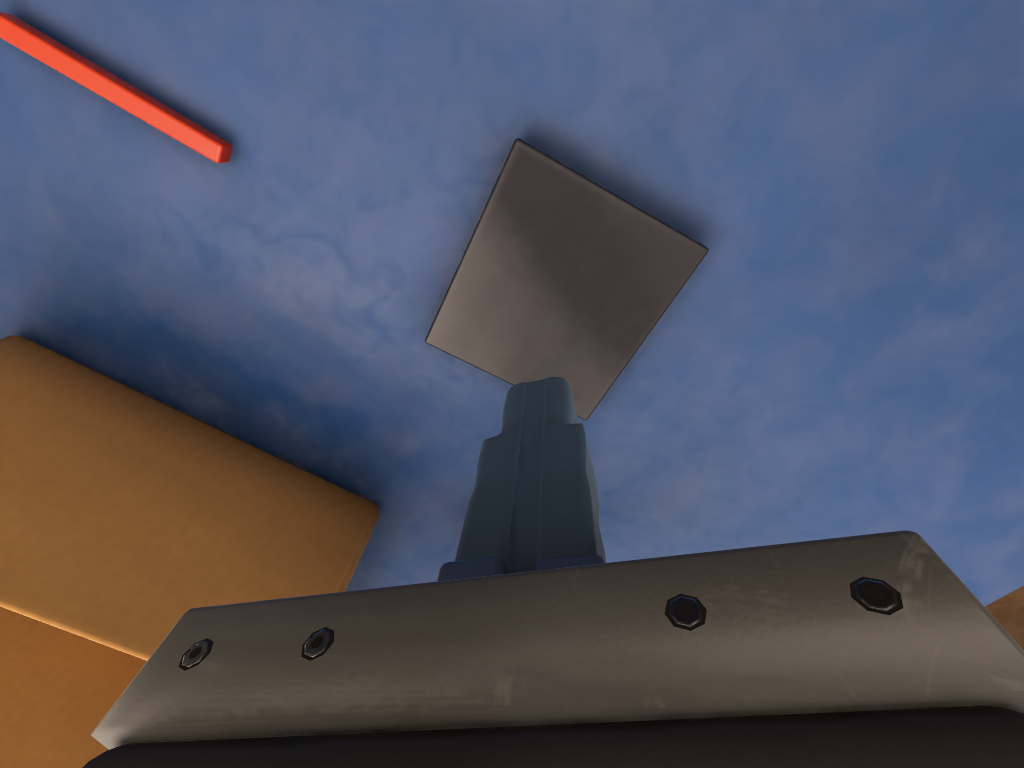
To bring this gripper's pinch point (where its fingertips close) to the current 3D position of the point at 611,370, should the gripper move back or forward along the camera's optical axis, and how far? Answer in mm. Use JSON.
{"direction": "forward", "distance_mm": 162}

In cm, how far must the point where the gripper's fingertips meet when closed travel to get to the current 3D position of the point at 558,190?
16.3

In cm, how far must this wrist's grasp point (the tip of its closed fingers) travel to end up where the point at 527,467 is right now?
4.6

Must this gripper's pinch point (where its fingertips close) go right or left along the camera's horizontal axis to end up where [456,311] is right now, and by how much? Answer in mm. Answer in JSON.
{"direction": "left", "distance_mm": 47}

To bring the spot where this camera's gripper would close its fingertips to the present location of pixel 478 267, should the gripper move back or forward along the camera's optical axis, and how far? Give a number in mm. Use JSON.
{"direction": "forward", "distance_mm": 136}

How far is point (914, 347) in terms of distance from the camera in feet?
1.017

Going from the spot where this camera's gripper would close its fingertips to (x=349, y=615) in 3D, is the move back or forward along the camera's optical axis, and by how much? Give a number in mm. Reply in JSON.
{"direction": "back", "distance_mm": 85}

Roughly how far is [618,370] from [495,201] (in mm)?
135

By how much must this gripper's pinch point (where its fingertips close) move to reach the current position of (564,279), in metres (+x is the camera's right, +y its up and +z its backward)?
(0.022, 0.072, -0.135)

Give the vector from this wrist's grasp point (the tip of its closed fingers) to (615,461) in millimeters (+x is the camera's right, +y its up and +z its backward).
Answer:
(73, -56, -221)

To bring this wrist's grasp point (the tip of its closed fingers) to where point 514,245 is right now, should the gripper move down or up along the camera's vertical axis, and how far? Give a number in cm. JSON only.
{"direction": "up", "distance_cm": 9.1}

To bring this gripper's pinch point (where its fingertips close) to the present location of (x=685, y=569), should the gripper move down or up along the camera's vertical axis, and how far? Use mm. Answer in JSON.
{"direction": "down", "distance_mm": 17}

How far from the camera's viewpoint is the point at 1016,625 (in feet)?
4.702

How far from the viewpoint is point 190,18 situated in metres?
0.255

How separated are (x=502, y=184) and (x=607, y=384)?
0.481 feet

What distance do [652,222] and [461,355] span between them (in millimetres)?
147

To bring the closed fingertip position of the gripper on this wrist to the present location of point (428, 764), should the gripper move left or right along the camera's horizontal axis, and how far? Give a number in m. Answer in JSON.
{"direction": "left", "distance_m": 0.019}

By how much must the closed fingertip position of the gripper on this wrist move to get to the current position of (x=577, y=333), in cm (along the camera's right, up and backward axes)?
(3.3, 4.0, -15.1)

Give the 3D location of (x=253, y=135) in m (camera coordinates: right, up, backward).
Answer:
(-0.157, 0.151, -0.281)

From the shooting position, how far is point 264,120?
10.88 inches
